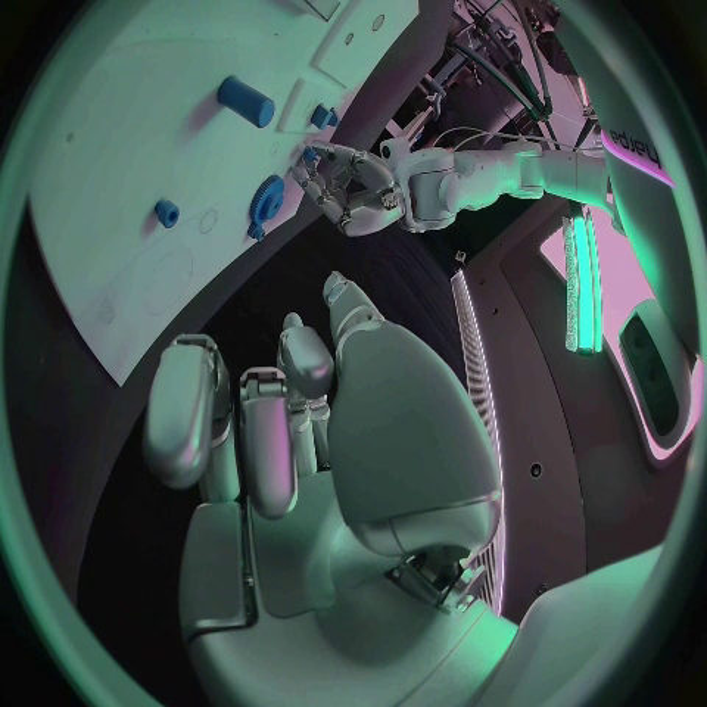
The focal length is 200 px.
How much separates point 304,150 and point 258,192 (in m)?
0.085

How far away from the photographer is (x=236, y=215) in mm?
197

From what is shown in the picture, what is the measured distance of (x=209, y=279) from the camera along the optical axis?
222mm

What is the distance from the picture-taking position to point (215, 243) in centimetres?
19.2

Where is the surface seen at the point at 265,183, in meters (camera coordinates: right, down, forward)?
(-0.103, -0.171, 0.203)

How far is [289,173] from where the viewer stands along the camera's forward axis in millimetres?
244

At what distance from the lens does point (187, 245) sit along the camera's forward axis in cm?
14.6

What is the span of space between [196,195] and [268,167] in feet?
0.350

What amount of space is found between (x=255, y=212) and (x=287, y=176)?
3.19 inches

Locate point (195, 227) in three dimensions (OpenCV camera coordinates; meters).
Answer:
(-0.146, -0.096, 0.141)

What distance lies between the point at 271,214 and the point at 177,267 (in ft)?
0.465

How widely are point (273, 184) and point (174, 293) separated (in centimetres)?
16.0

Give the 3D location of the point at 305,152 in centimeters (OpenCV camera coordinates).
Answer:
(-5.9, -22.2, 21.7)

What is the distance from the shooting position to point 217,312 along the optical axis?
0.334 meters

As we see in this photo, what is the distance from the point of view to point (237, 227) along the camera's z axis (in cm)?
21.6

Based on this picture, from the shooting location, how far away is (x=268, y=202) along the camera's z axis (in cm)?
22.0

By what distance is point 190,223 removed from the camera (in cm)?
13.2
